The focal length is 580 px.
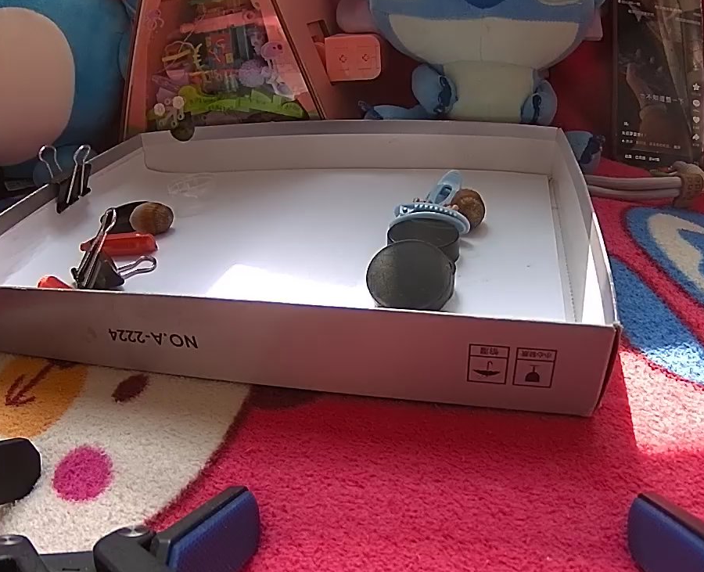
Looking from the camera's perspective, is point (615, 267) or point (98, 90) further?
point (98, 90)

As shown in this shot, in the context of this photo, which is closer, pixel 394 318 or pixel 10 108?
pixel 394 318

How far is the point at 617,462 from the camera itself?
0.500 ft

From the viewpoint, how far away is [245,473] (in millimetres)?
162

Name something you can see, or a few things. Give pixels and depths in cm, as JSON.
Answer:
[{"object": "dark phone", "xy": [658, 70], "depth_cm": 37.5}, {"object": "blue big-eared plush", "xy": [478, 16], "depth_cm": 31.9}]

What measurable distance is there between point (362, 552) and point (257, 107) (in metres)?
0.327

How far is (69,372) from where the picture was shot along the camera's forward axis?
0.681ft

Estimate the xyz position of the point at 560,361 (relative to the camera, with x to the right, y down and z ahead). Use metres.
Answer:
(0.060, 0.022, 0.161)

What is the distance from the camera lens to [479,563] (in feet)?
0.425

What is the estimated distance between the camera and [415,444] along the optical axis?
167 millimetres

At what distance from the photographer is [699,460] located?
14.7cm

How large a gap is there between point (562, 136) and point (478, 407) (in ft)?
0.685

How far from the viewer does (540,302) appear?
8.91 inches

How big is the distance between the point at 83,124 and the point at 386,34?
0.235 metres

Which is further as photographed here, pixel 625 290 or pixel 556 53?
pixel 556 53

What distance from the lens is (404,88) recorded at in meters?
0.390

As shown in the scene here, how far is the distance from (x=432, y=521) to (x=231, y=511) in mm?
53

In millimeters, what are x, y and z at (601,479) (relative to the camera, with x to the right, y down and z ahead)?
(70, 54, 148)
